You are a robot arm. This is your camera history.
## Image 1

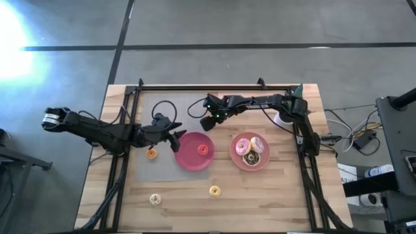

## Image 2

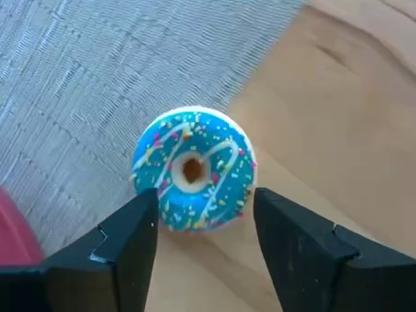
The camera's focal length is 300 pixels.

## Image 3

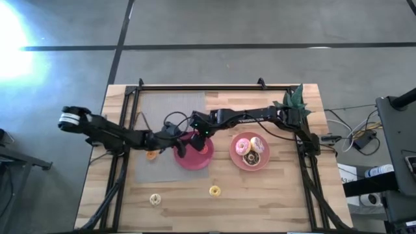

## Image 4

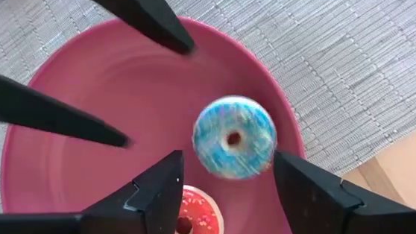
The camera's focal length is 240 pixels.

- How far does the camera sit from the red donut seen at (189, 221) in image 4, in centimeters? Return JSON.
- {"answer_cm": 13.6}
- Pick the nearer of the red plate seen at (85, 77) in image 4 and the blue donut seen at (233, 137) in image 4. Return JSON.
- {"answer": "blue donut"}
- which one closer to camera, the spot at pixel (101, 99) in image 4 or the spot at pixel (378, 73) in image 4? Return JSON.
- {"answer": "spot at pixel (378, 73) in image 4"}
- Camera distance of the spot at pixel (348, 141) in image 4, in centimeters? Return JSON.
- {"answer_cm": 14.7}
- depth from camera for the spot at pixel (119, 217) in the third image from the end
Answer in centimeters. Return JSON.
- {"answer_cm": 7.8}
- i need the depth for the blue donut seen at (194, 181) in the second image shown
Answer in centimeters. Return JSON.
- {"answer_cm": 11.4}
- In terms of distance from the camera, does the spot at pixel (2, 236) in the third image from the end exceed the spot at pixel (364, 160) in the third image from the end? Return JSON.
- {"answer": true}
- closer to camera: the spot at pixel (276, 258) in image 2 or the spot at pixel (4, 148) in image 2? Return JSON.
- {"answer": "spot at pixel (276, 258) in image 2"}
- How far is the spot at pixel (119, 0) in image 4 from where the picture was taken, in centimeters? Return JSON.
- {"answer_cm": 8.6}
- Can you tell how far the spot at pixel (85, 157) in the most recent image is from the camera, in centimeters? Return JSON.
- {"answer_cm": 17.7}
